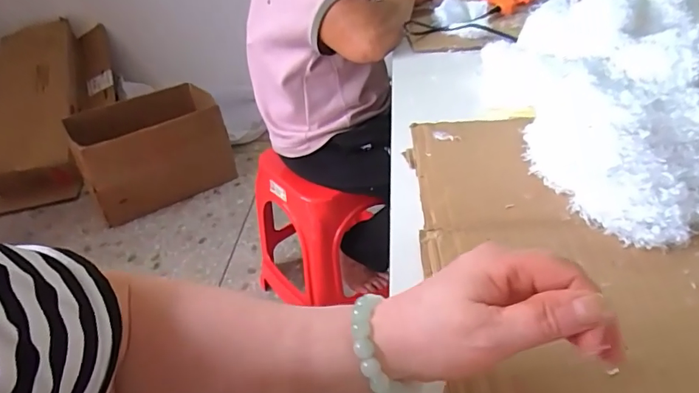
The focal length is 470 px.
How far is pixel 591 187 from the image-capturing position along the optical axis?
0.412 m

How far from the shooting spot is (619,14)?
62.3cm

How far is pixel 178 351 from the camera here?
27.0 cm

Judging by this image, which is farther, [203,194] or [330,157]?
[203,194]

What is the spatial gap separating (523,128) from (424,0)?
0.517m

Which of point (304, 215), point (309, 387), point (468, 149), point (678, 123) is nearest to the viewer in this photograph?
point (309, 387)

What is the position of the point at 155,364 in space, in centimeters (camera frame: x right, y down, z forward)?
(-11.1, 9.6, 27.0)

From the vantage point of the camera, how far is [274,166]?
113.5cm

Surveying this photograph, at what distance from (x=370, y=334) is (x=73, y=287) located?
0.162 meters

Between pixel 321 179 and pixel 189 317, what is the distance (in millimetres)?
776

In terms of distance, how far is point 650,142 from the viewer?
409 mm

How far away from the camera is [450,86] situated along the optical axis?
0.655 metres

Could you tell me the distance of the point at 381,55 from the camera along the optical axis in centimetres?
77.0

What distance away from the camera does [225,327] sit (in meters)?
0.269

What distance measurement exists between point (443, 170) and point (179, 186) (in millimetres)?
1436

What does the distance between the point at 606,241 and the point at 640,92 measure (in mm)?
148

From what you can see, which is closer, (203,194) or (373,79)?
(373,79)

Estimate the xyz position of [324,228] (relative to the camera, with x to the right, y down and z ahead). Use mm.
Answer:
(-58, 76, 1115)

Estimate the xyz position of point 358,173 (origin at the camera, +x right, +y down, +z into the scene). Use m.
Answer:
(0.019, -0.049, 1.005)

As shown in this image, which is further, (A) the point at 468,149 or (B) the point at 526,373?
(A) the point at 468,149

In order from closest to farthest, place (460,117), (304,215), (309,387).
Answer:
(309,387)
(460,117)
(304,215)

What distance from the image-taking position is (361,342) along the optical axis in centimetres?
24.0

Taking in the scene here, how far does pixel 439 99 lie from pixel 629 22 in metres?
0.269
